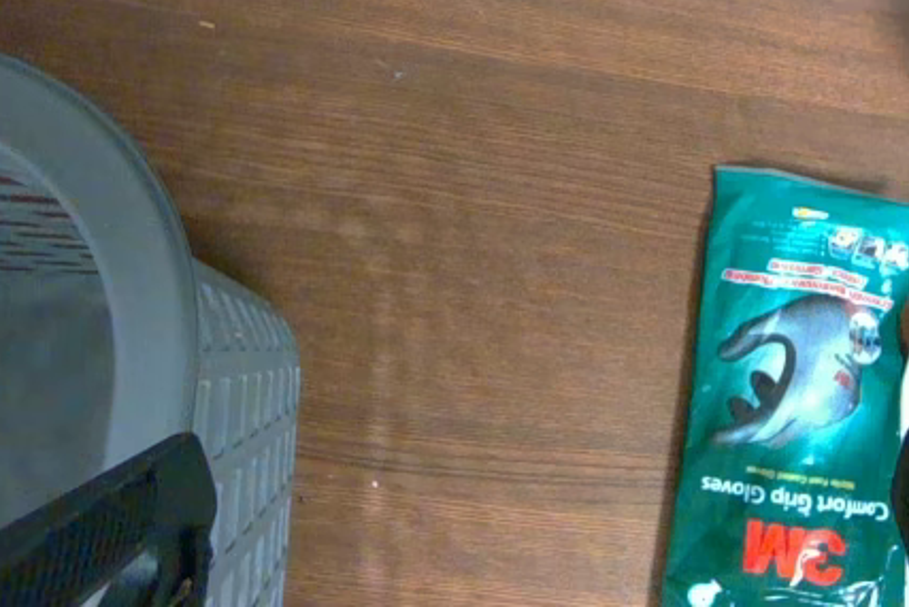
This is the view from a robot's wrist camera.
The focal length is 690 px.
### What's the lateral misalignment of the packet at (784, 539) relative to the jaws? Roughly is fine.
Right 5 in.

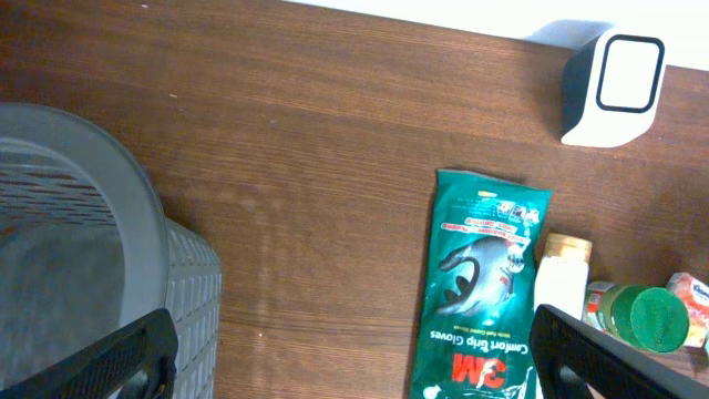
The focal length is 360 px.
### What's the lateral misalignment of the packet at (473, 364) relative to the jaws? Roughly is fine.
Right 5 in.

